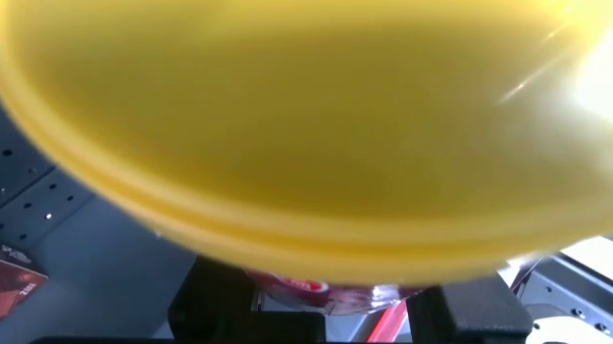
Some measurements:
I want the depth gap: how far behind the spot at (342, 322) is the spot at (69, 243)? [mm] 47
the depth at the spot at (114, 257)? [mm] 301
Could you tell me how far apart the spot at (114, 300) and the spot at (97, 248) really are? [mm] 57
